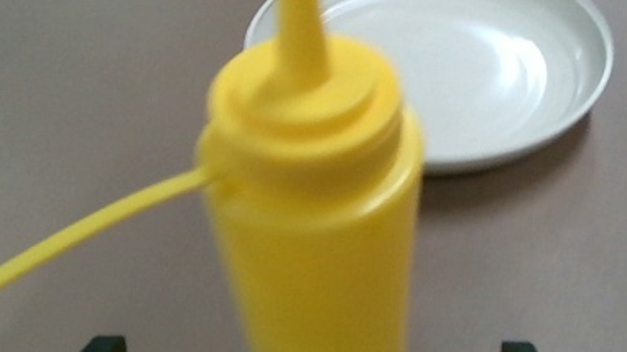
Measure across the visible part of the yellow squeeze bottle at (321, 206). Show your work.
Physical span ≈ 4.4 cm
Opposite edges: (204, 198), (416, 214)
Span in pixels = √((416 − 204)² + (214 − 198)²) = 213 px
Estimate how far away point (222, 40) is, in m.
0.40
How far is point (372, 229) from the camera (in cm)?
12.5
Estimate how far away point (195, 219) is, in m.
0.29
